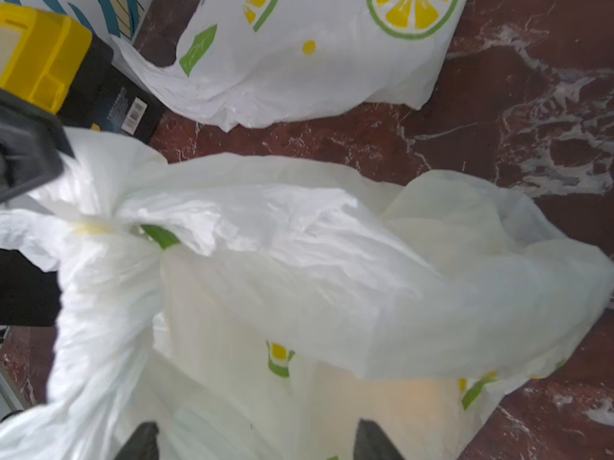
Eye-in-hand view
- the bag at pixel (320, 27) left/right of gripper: right
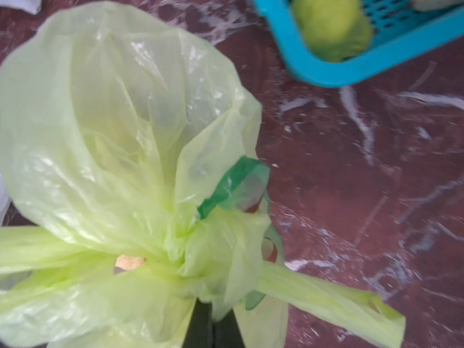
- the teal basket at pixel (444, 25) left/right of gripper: right
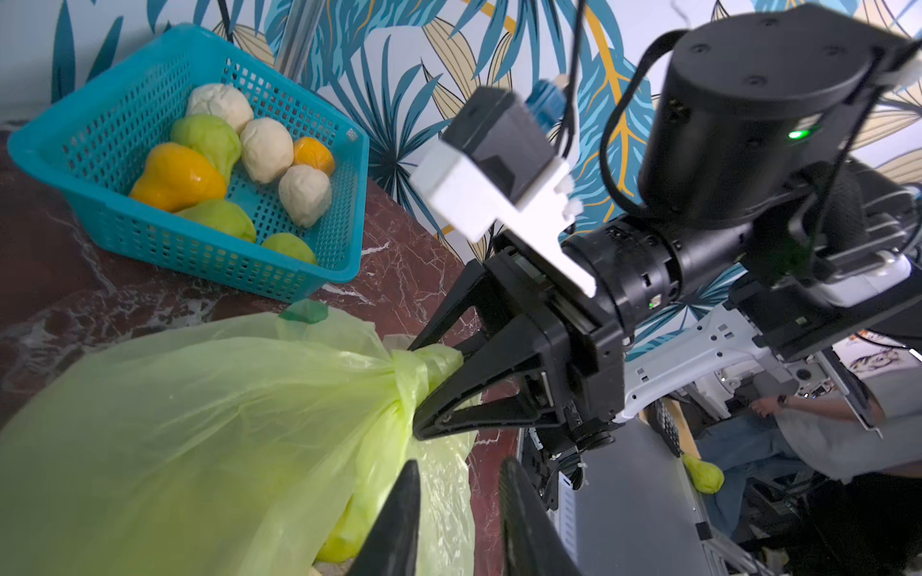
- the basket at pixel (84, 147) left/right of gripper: left
